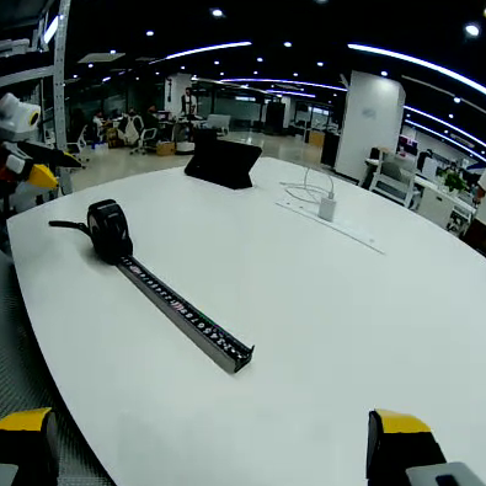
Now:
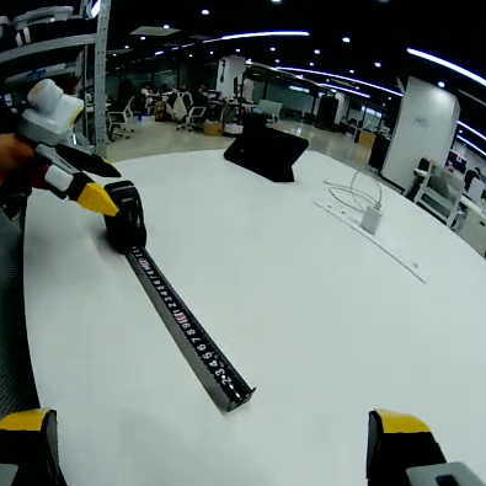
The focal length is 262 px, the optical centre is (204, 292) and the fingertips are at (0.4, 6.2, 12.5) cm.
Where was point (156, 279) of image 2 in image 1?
[150, 280]
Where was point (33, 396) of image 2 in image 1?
[53, 389]
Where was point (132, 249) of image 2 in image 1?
[121, 259]
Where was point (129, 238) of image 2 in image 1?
[117, 249]
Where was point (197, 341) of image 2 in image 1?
[197, 322]
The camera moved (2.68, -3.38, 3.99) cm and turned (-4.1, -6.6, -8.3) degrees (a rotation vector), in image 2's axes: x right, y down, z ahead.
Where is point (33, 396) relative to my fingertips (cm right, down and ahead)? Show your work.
Match in image 1: (53, 389)
Lens distortion: too large to triangulate
Estimated depth ≈ 21.4 cm
Right of the camera ≈ -17.7 cm
Down from the camera ≈ 10.8 cm
From the fingertips = (right, down, depth) − fingertips = (-17.7, 10.8, 21.4) − (0.4, 6.2, 12.5) = (-18.1, 4.6, 8.9) cm
Would closing now pinch that exact spot? no
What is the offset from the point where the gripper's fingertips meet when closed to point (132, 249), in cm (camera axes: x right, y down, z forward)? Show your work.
Match in image 1: (121, 259)
Lens distortion: small
With the camera's turn undone = (121, 259) rotated by (4.1, 6.6, 8.3) degrees = (159, 232)
Disparity in x = 159 − 132 = 27 px
Pixels from centre = 159 − 204 = -45 px
Depth = (focal length × move right − pixels from centre × move ahead) ÷ disparity = (262 × 2.68 − (-45) × 3.99) ÷ 27 = (702.16 − (-179.55)) ÷ 27 = 881.71 ÷ 27 = 32.7 cm
Right of the camera ≈ -9.4 cm
Down from the camera ≈ -5.7 cm
From the fingertips = (right, down, depth) − fingertips = (-9.4, -5.7, 32.7) − (0.4, 6.2, 12.5) = (-9.8, -11.9, 20.2) cm
Would closing now pinch that exact spot? no
